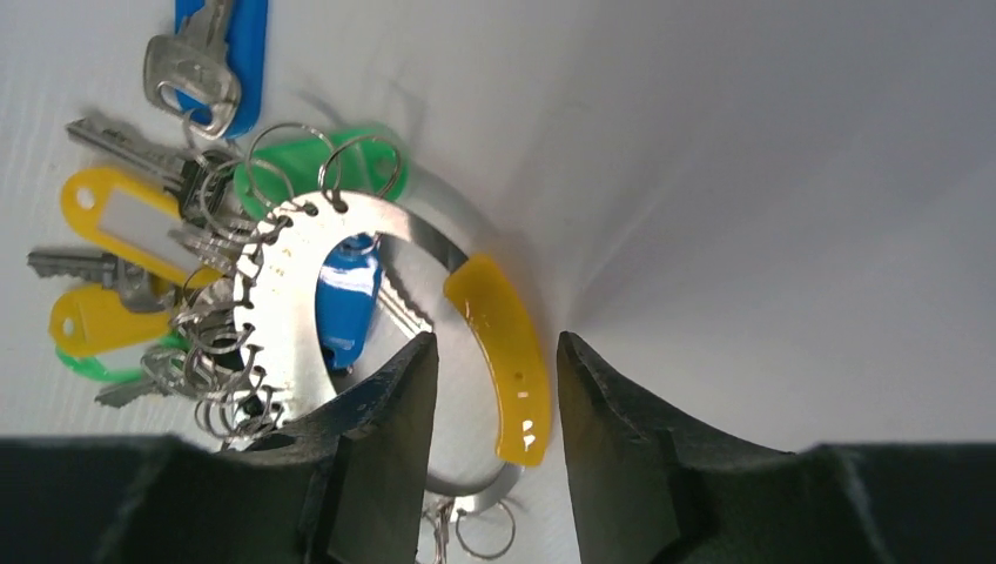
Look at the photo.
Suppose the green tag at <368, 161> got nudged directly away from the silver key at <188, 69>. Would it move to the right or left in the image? right
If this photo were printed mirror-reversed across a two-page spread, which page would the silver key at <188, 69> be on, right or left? right
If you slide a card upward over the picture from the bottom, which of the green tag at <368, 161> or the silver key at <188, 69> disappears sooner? the green tag
